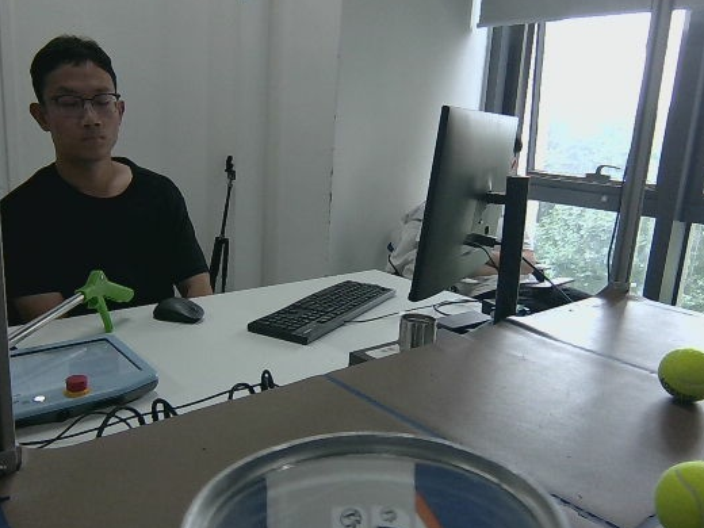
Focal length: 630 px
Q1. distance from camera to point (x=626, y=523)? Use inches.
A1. 21.3 in

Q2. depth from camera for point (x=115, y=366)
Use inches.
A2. 37.9 in

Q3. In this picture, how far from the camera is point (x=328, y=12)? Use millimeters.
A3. 2262 mm

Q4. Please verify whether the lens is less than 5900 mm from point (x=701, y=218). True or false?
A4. true

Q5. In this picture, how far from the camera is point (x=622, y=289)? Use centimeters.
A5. 129.4 cm

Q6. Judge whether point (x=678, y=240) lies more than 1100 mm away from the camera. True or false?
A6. true

